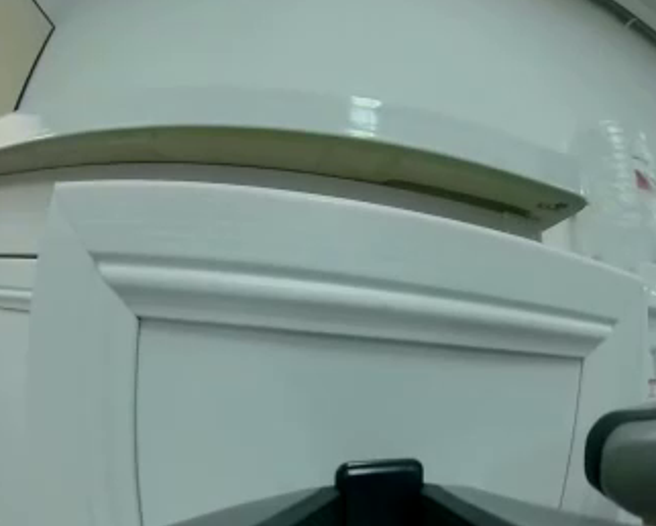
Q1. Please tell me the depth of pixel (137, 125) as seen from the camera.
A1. about 242 mm

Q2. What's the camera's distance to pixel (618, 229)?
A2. about 618 mm

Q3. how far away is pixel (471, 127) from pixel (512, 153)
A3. about 43 mm

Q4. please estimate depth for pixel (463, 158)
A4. about 243 mm

